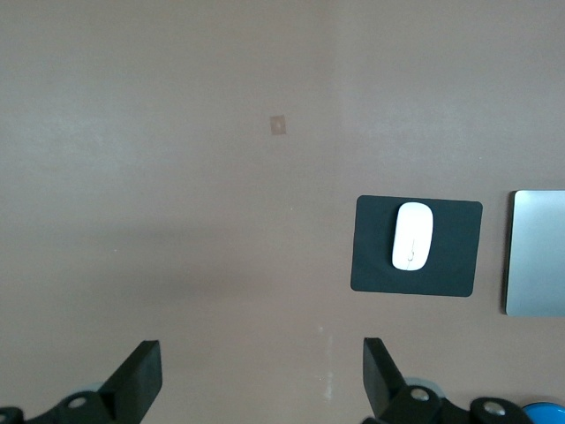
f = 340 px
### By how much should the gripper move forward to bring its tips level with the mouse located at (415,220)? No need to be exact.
39cm

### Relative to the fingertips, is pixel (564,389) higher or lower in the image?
Lower

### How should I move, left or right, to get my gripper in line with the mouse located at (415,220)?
Right

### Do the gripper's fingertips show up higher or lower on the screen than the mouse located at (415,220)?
Lower

